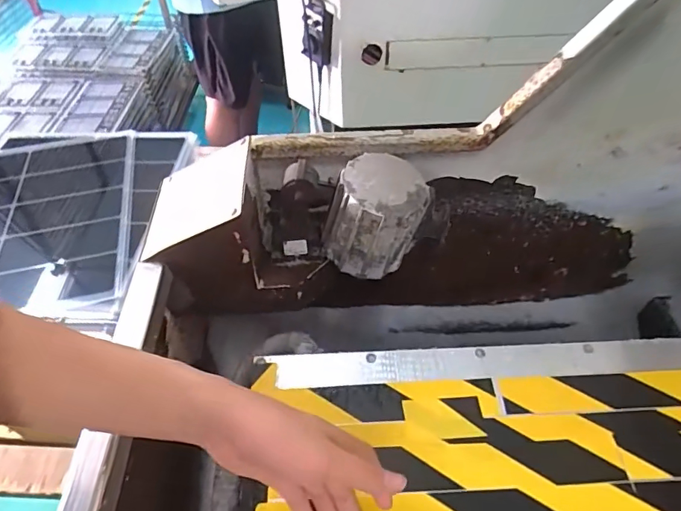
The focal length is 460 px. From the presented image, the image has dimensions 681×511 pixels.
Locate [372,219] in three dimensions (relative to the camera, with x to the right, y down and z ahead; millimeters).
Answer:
(33, -37, 469)

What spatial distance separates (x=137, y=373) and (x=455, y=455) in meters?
0.29

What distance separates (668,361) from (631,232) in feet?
0.85

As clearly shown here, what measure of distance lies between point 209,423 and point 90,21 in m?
2.30

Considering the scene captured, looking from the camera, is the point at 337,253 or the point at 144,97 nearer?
the point at 337,253

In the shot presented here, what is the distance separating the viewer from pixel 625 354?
1.576 ft

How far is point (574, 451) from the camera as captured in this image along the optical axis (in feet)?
1.38

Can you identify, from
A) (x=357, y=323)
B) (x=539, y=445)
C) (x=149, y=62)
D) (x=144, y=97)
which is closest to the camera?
(x=539, y=445)

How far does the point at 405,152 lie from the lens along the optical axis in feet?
1.74

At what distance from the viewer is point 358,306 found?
79.0 centimetres

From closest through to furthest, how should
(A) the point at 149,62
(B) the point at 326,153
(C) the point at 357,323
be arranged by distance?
(B) the point at 326,153
(C) the point at 357,323
(A) the point at 149,62

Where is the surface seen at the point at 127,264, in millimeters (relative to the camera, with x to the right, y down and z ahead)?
(-244, 10, 524)

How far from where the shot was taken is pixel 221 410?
314 millimetres

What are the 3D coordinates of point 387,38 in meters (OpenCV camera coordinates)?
(0.105, -0.487, 1.024)

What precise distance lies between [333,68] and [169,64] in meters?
1.45

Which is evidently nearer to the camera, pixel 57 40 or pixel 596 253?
pixel 596 253

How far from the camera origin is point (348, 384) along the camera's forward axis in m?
0.47

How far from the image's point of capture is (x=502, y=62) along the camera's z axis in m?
1.03

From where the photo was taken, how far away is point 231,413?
0.31 metres

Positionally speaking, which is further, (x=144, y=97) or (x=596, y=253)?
(x=144, y=97)

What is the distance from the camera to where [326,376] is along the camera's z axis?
478 mm

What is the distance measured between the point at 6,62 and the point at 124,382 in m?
2.38

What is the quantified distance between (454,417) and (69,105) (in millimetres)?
1764
